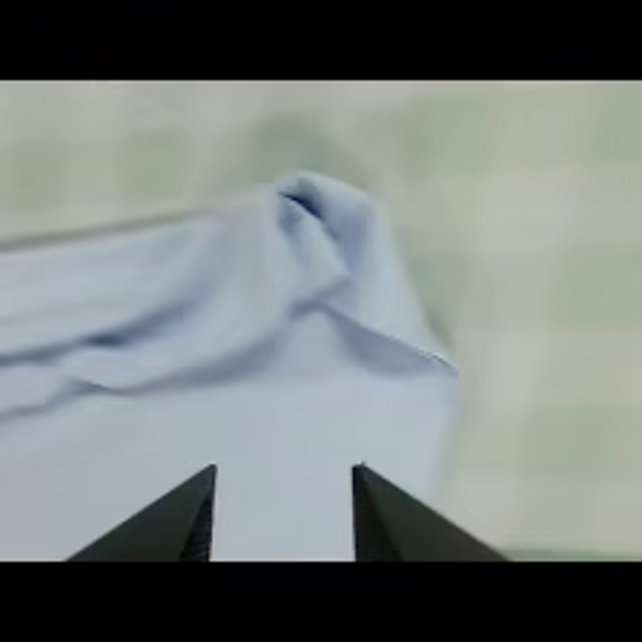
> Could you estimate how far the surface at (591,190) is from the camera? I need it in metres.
0.295
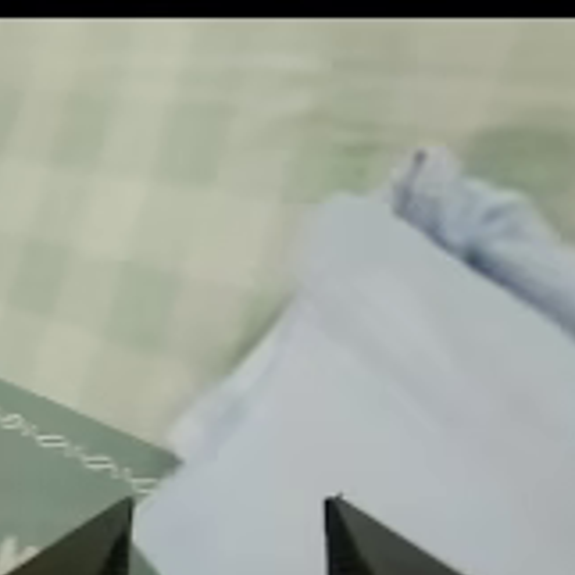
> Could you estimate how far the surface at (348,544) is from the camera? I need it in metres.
0.169
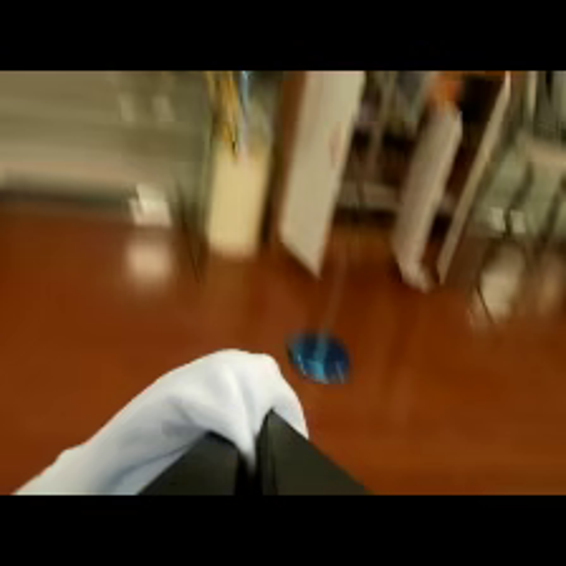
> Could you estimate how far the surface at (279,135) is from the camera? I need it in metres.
0.975
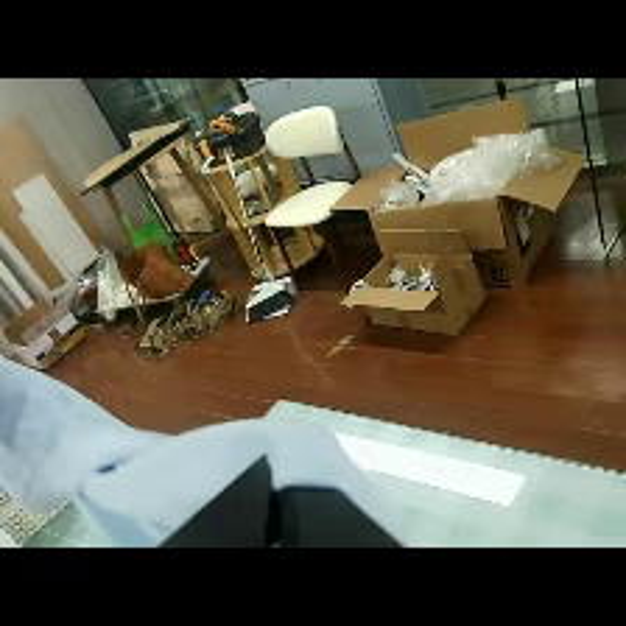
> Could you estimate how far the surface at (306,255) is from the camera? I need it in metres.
4.028
